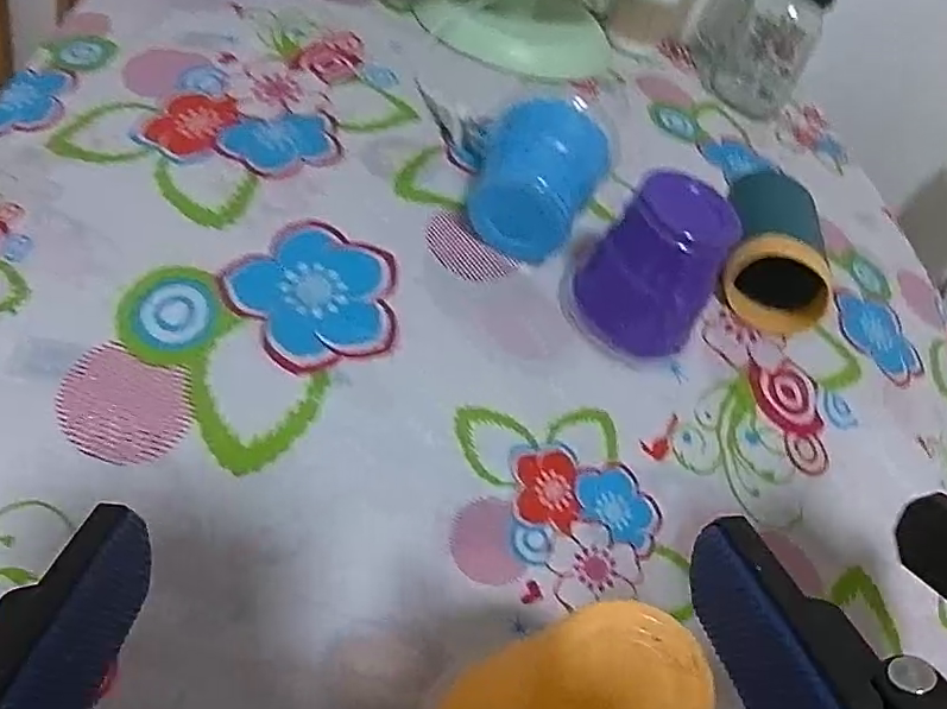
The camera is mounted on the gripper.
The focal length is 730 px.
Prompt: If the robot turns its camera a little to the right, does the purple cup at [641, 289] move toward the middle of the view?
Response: yes

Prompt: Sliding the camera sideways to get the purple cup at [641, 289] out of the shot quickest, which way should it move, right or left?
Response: left

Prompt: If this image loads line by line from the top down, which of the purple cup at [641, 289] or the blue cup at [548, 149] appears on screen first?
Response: the blue cup

